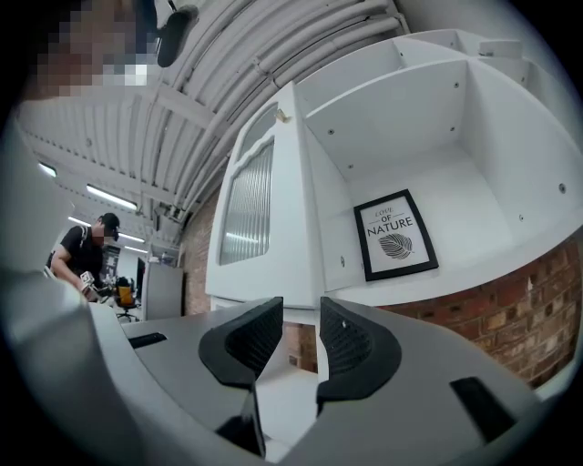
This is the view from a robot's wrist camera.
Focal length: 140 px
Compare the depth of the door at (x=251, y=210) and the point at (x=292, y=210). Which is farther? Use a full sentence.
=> Comparing how far the door at (x=251, y=210) and the point at (x=292, y=210) are from the camera, the farther is the door at (x=251, y=210).
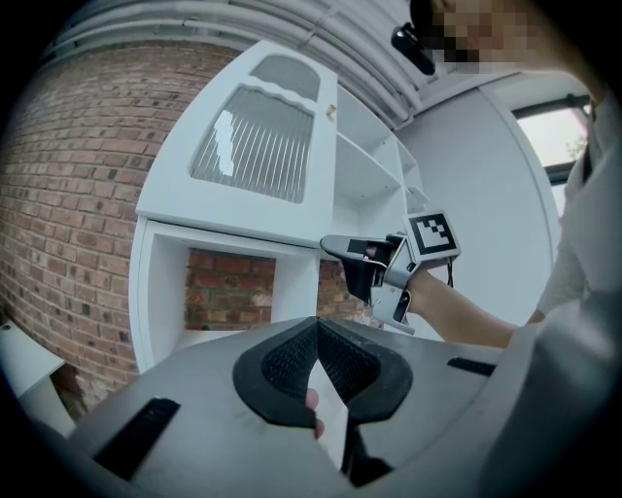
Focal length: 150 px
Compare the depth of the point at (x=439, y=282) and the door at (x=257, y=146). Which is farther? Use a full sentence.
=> Comparing how far the point at (x=439, y=282) and the door at (x=257, y=146) are from the camera, the farther is the door at (x=257, y=146).
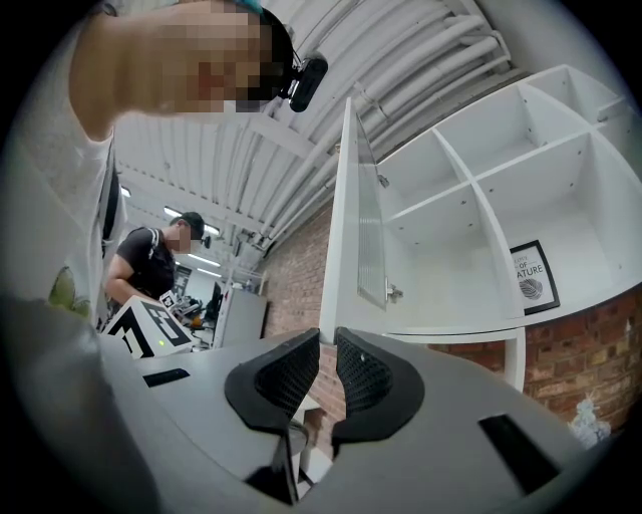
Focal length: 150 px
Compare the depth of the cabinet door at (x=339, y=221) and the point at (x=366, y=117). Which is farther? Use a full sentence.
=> Comparing how far the cabinet door at (x=339, y=221) and the point at (x=366, y=117) are from the camera, the farther is the point at (x=366, y=117).
